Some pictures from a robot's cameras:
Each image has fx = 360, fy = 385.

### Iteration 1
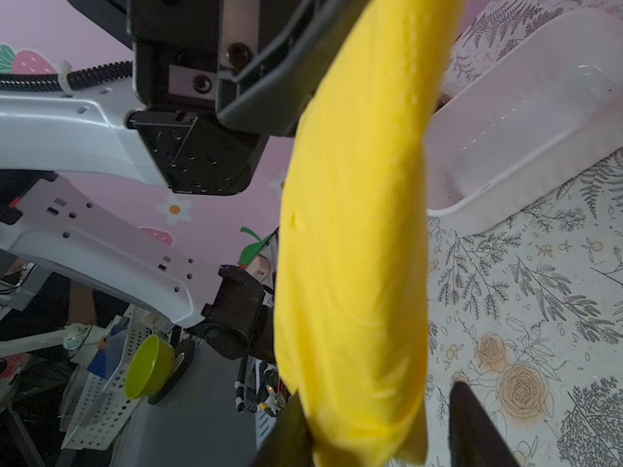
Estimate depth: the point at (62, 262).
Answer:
40.0 cm
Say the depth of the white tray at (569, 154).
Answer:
27.5 cm

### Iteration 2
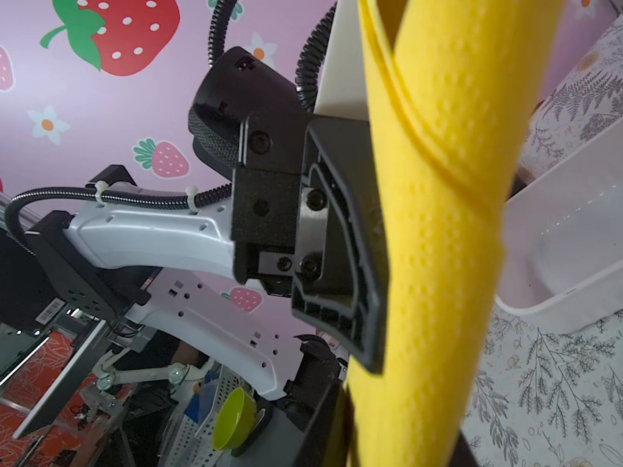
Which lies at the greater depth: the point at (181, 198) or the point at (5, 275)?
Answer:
The point at (5, 275)
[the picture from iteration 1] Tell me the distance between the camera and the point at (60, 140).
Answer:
27.1 cm

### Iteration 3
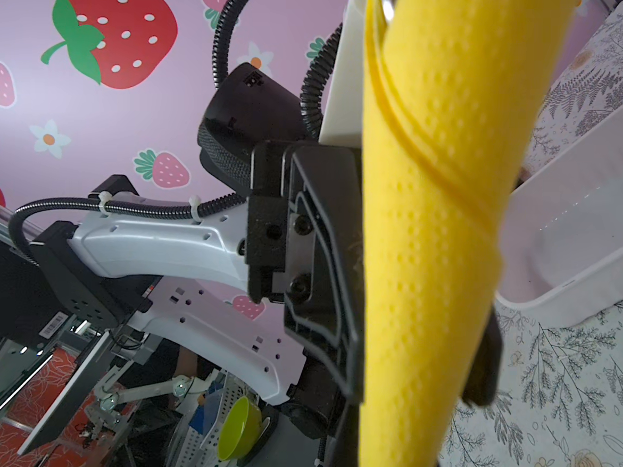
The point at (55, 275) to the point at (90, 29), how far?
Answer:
46.3 cm

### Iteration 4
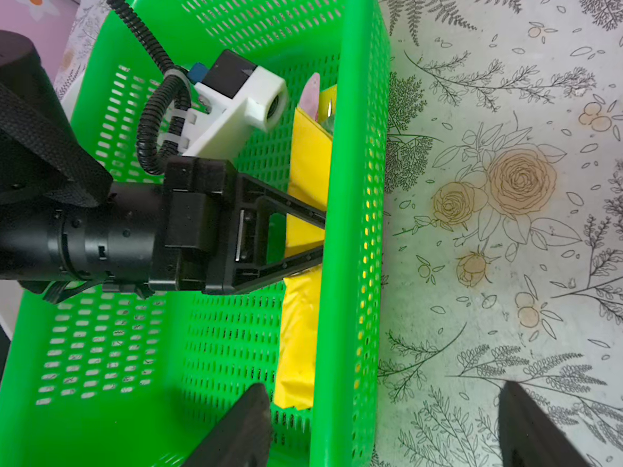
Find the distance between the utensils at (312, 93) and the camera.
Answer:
25.1 cm
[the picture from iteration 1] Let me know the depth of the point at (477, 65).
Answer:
51.9 cm
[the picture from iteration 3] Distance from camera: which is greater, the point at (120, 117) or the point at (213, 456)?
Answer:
The point at (213, 456)
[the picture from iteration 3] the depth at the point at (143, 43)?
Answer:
65.8 cm
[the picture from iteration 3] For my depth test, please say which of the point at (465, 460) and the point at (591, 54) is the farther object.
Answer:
The point at (591, 54)
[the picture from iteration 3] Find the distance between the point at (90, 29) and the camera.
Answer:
65.5 cm
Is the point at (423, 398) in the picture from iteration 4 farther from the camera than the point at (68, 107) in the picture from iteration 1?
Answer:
No
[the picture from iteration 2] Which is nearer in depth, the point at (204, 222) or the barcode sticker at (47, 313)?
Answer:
The point at (204, 222)
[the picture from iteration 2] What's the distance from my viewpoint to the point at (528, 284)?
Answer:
38.2 cm
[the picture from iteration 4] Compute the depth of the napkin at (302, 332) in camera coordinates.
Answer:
23.3 cm
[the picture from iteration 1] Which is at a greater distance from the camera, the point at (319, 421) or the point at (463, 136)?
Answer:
The point at (463, 136)
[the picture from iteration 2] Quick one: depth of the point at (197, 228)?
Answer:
29.8 cm
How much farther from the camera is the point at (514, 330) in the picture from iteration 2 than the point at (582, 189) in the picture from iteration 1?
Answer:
9.6 cm
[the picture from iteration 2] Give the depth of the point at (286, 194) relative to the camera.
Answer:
14.9 cm
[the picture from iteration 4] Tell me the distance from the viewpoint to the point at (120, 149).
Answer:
33.1 cm
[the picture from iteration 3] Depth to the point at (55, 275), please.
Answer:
38.7 cm
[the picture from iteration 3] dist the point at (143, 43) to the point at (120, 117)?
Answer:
13.1 cm
